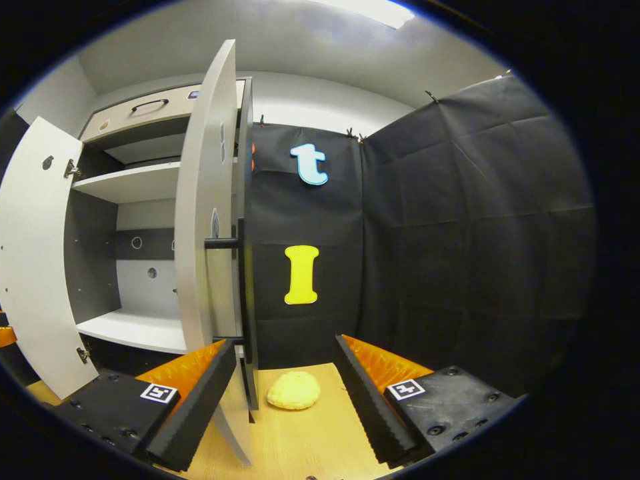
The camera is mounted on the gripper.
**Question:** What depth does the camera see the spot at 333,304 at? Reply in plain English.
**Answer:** Relative to the camera, the spot at 333,304 sits at a depth of 40.9 in.

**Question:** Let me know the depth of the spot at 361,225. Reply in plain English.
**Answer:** Looking through the camera, the spot at 361,225 is about 44.8 in away.

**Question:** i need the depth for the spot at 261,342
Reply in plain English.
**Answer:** In this image, the depth of the spot at 261,342 is roughly 34.6 in.

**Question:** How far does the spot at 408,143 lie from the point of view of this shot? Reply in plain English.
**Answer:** The camera sees the spot at 408,143 at a depth of 34.2 in.

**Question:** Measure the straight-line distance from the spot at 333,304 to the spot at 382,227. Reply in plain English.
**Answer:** In the real scene, the spot at 333,304 and the spot at 382,227 are separated by 19.7 in, point to point.

